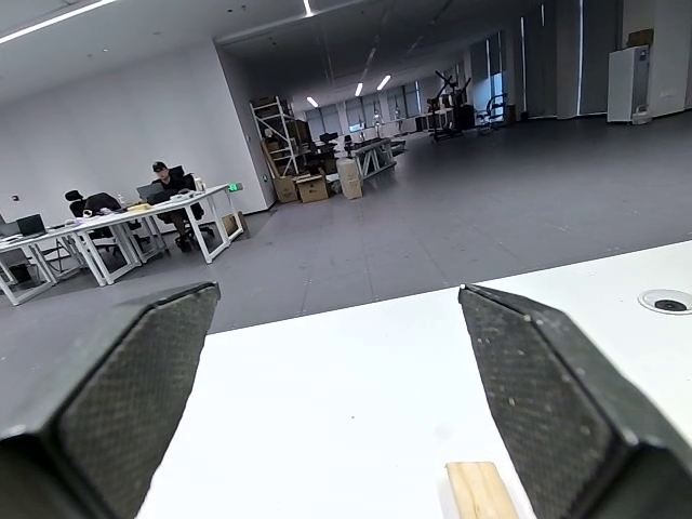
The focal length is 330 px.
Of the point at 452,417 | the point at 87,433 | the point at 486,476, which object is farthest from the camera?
the point at 452,417

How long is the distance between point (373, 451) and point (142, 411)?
11.24 inches

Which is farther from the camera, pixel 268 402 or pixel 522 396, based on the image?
pixel 268 402

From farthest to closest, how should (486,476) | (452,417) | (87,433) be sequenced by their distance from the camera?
(452,417) → (486,476) → (87,433)

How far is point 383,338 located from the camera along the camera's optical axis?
46.1 cm

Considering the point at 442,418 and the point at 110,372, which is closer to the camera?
the point at 110,372

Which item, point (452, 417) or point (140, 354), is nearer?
point (140, 354)

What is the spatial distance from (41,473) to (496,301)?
0.300 feet

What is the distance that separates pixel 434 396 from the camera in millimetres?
352

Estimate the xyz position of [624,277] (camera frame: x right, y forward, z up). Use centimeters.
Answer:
(38.9, 45.7, -0.2)

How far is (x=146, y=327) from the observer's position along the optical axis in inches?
2.79

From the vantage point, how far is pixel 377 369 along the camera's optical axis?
409 millimetres

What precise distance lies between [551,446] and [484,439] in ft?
0.90

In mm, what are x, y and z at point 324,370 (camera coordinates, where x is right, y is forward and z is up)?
(-27, 430, -124)

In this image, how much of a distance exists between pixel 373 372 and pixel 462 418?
4.65 inches

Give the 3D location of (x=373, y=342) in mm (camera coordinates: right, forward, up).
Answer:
(40, 459, -93)

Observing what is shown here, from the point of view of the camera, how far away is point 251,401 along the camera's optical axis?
0.41m

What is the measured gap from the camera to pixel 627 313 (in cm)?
39.5

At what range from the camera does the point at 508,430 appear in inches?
3.03

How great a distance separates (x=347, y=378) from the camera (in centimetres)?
40.6

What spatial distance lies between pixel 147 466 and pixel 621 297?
1.740ft

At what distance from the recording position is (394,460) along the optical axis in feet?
0.98

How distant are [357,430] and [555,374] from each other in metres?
0.31
